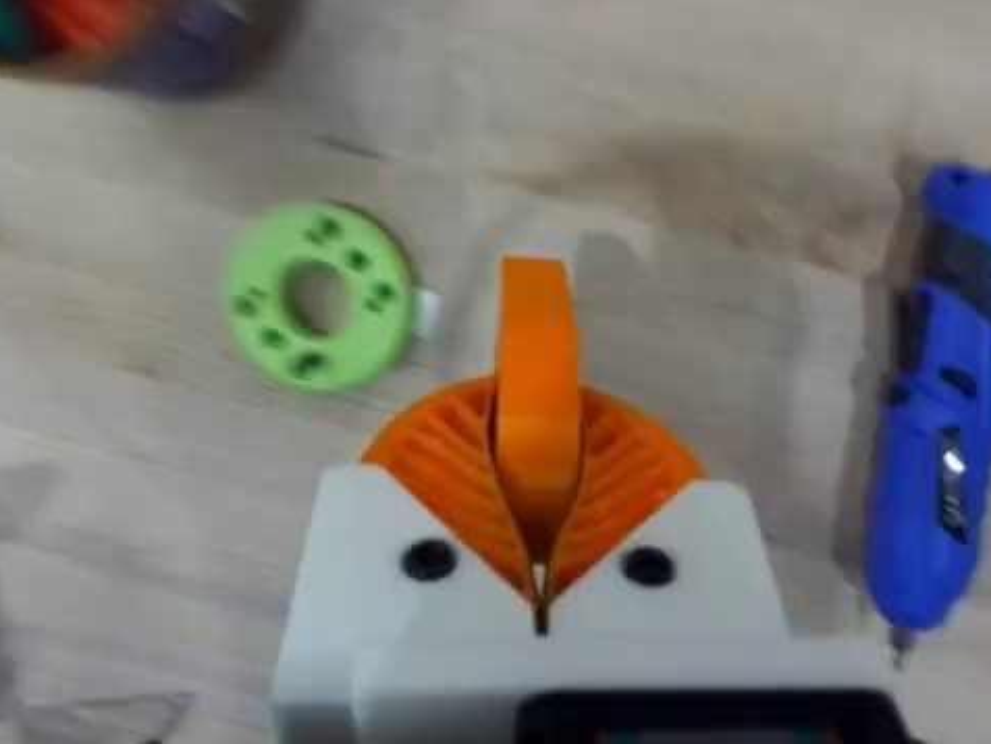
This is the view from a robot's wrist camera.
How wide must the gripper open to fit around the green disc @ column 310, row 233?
roughly 8.9 cm
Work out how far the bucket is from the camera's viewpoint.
roughly 30.3 cm
